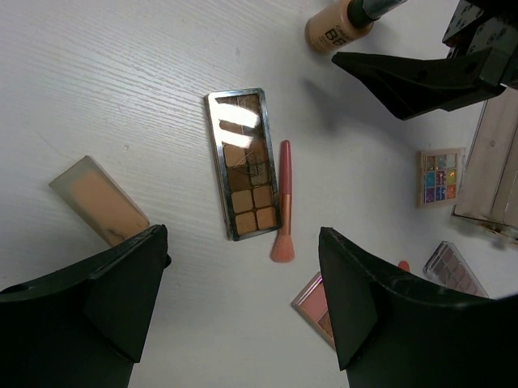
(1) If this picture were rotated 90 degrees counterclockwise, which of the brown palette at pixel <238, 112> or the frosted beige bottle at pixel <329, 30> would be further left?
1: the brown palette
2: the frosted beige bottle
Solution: 2
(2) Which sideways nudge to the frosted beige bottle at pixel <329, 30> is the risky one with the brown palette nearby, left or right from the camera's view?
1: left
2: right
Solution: 1
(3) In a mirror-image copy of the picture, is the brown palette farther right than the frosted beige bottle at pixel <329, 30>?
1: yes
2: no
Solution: 1
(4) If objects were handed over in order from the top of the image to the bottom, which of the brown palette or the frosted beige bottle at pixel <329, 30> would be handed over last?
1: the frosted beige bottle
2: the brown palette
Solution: 2
